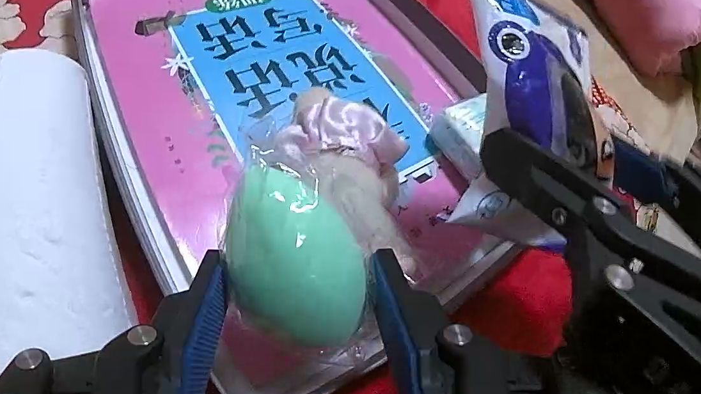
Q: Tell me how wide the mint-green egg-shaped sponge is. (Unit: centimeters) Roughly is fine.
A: 4 cm
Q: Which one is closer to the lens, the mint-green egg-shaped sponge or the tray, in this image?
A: the mint-green egg-shaped sponge
